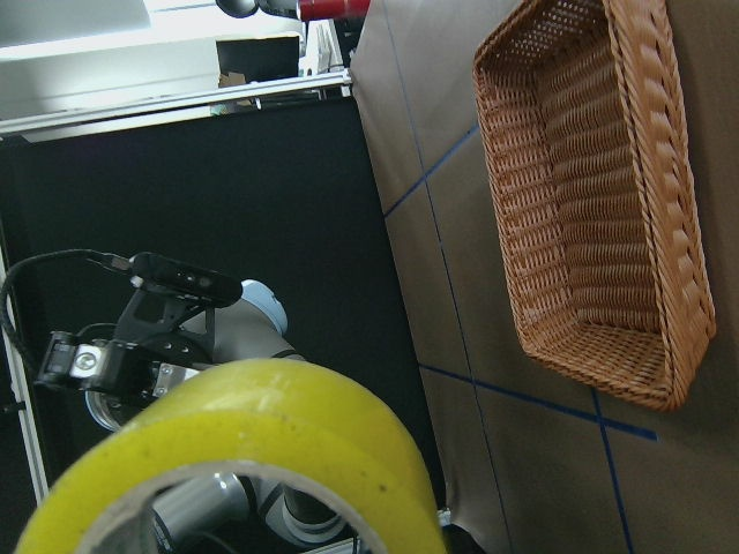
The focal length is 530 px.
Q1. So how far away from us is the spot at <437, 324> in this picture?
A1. 1152 mm

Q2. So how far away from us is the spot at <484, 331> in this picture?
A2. 890 mm

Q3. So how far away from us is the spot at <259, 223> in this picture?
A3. 1379 mm

